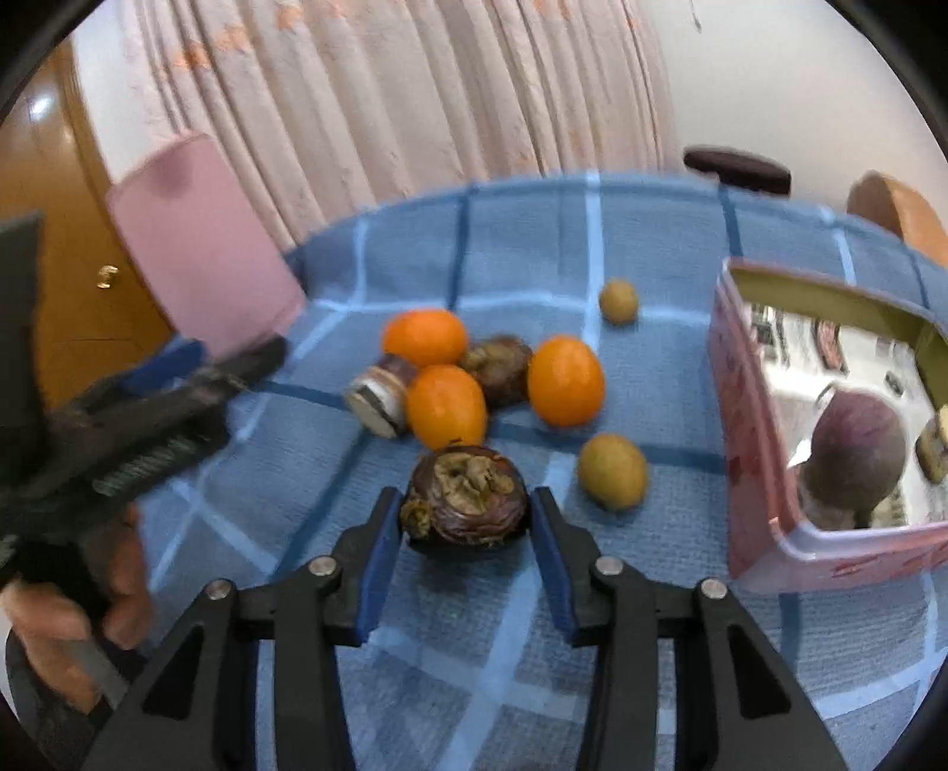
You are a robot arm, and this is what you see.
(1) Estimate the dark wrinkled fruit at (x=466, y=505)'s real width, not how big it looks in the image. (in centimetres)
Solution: I'd estimate 3.8cm.
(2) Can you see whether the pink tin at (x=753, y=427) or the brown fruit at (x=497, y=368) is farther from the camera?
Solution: The brown fruit.
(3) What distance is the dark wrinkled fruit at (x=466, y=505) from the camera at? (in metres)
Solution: About 0.104m from the camera.
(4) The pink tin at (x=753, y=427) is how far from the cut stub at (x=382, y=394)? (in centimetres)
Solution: I get 15.3cm.
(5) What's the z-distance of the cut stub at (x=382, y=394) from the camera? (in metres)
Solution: Roughly 0.162m from the viewpoint.
